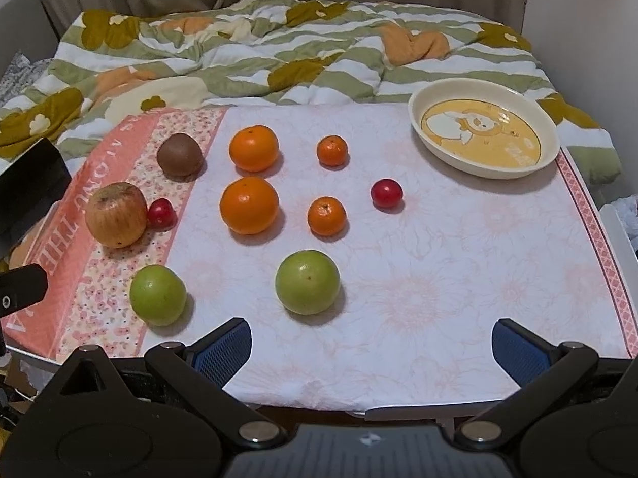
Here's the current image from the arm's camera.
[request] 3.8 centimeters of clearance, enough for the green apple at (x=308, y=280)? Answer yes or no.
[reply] no
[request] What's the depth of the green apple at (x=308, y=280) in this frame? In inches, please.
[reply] 11.3 inches
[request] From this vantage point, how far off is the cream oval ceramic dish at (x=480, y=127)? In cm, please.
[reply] 47.6 centimeters
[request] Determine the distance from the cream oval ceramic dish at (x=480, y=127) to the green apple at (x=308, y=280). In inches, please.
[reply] 12.8 inches
